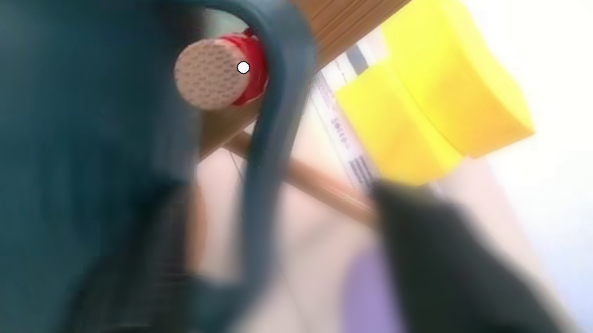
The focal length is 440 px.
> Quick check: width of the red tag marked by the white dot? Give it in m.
0.012 metres
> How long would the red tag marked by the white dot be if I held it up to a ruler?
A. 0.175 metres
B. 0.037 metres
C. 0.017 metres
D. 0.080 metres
C
